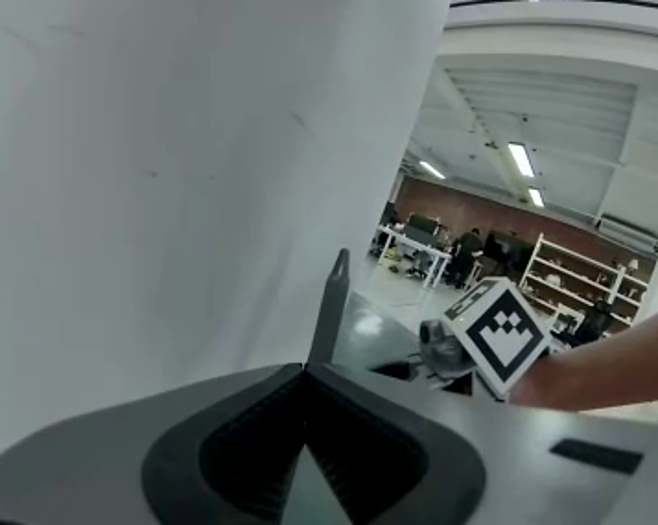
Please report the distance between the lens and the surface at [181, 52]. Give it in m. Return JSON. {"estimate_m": 0.140}
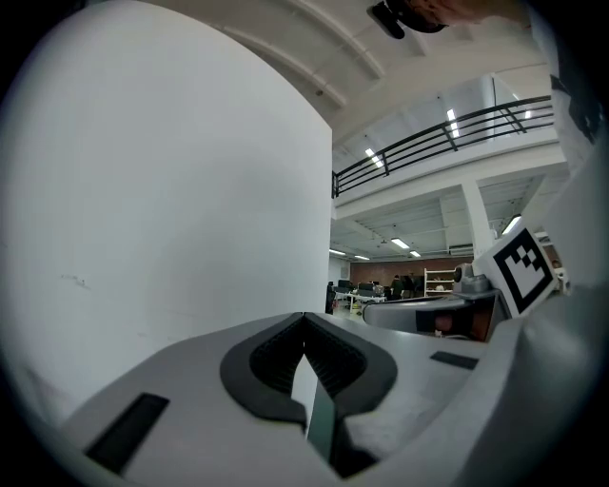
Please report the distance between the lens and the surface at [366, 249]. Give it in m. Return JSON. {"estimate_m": 6.305}
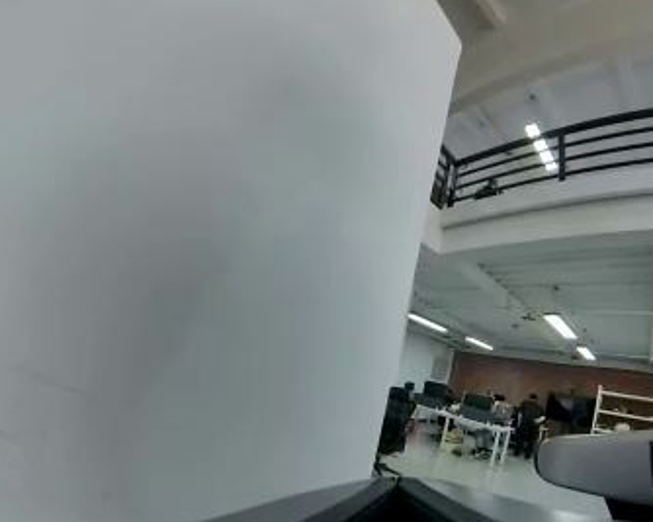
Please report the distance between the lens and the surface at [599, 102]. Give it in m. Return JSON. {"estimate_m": 3.713}
